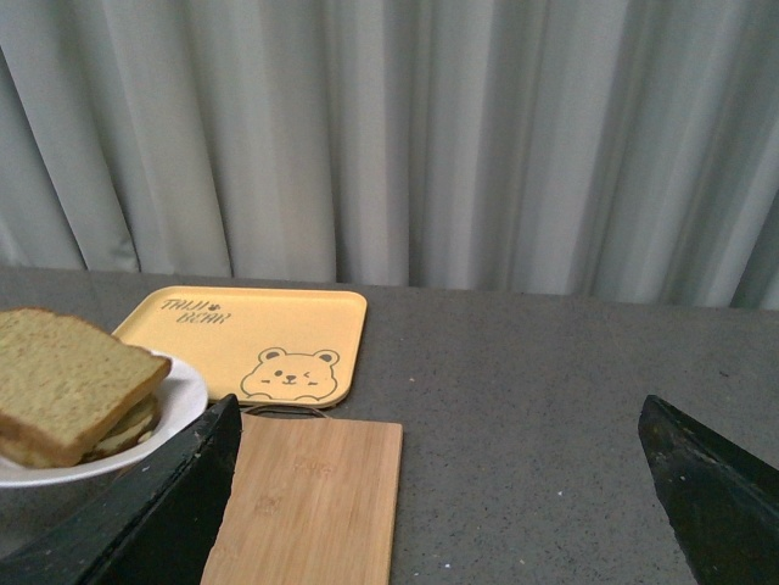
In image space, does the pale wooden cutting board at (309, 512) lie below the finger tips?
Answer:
Yes.
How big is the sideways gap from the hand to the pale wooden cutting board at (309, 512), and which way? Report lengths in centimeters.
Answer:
Estimate: 7 centimeters left.
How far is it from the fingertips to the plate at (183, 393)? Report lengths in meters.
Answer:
About 0.37 meters from the plate at (183, 393).
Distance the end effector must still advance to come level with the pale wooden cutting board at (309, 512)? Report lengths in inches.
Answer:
I'd say 7 inches.
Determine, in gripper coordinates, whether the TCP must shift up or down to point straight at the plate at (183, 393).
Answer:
Move down.
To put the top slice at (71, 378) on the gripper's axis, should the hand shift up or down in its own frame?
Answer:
Shift down.
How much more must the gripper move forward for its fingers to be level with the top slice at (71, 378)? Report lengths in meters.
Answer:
0.20 meters along the approach axis.
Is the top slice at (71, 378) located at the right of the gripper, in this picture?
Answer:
No
